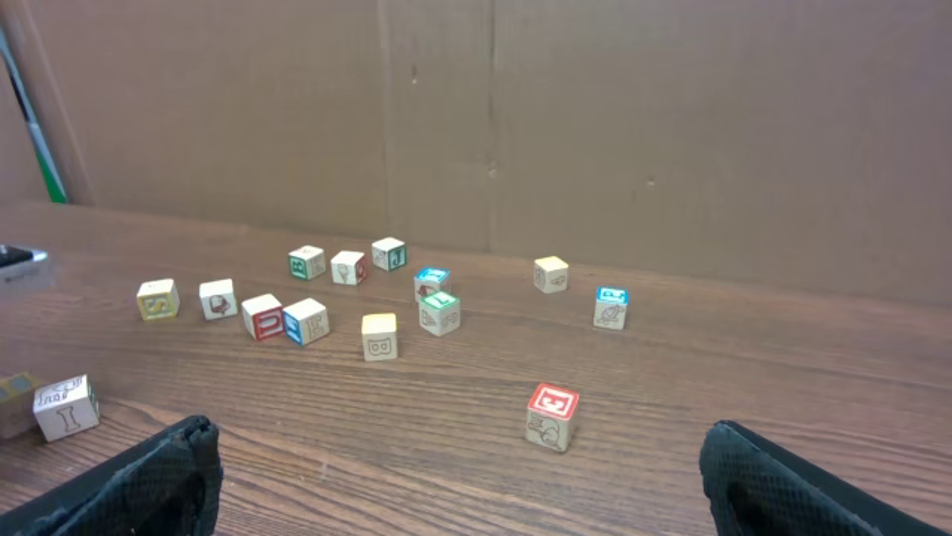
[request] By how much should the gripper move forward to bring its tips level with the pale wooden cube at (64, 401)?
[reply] 194 mm forward.
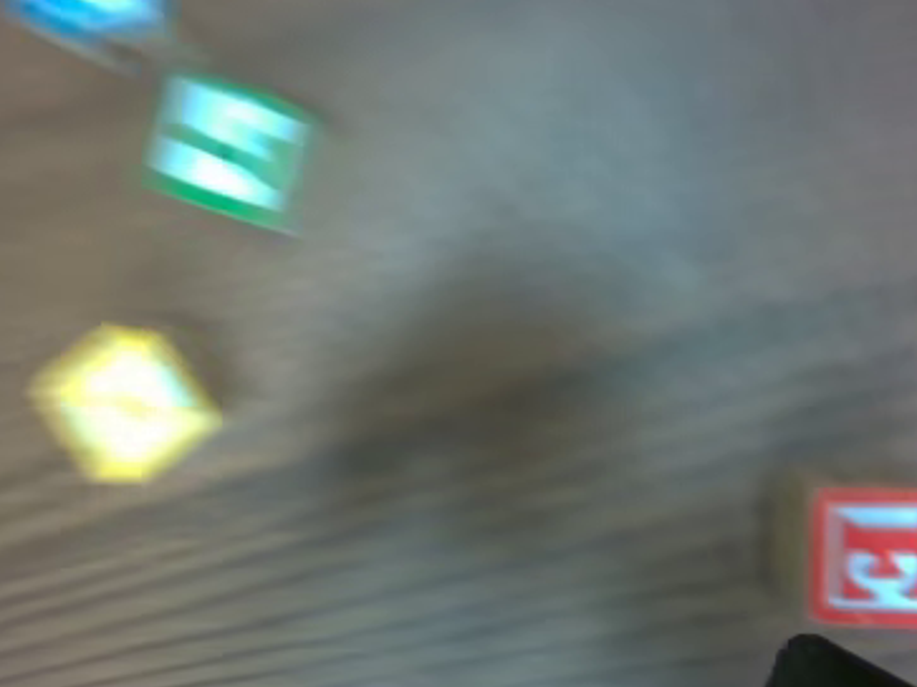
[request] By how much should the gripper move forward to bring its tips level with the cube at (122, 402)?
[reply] 103 mm forward.
